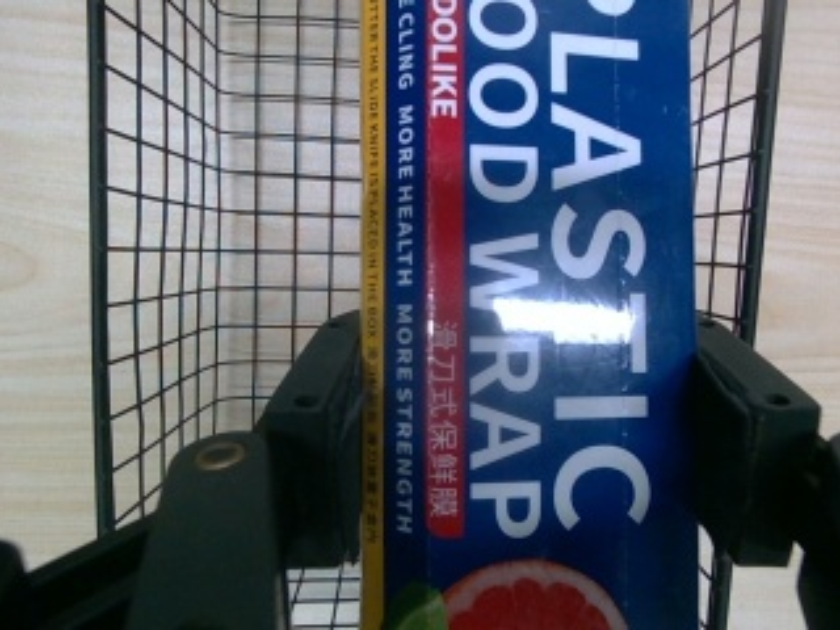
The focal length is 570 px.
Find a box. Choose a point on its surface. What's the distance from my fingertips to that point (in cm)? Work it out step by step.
Where the fingertips would meet: pixel (510, 353), depth ≈ 11.4 cm
Box: pixel (528, 531), depth ≈ 7.7 cm
Forward = object depth - fingertip depth = 7.7 - 11.4 = -3.7 cm
Right of the fingertips ≈ -0.1 cm
Down from the fingertips ≈ 2.2 cm
Distance = sqrt(forward^2 + right^2 + down^2) = sqrt((-3.7)^2 + (-0.1)^2 + 2.2^2) = 4.3 cm
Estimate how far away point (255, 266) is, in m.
0.199
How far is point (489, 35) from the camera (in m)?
0.082
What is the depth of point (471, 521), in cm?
7.6
